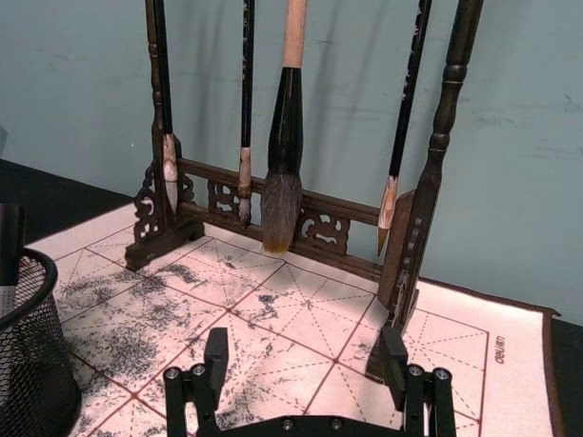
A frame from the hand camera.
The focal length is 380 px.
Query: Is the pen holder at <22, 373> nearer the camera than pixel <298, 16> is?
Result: yes
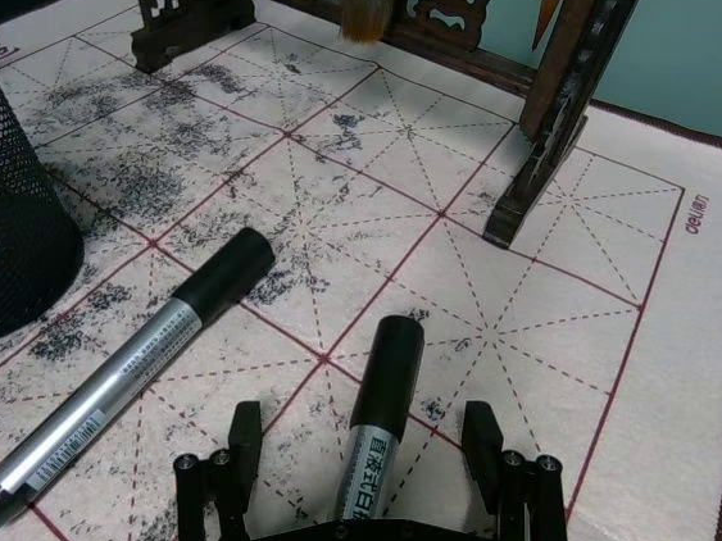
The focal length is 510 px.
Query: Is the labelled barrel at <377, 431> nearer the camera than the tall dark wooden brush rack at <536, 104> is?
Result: yes
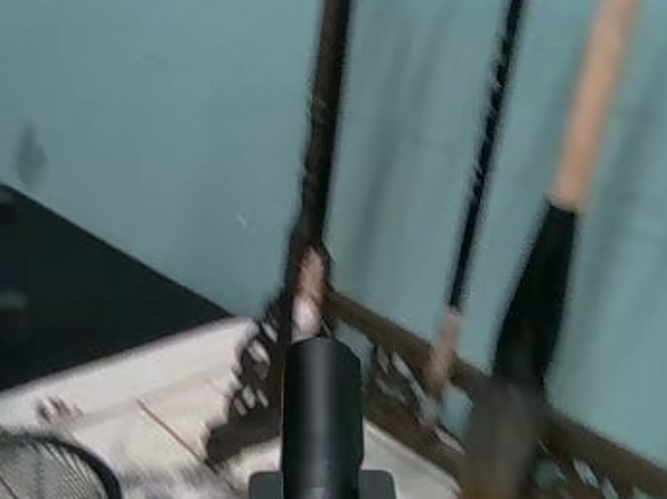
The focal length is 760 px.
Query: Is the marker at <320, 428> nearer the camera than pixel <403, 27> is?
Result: yes
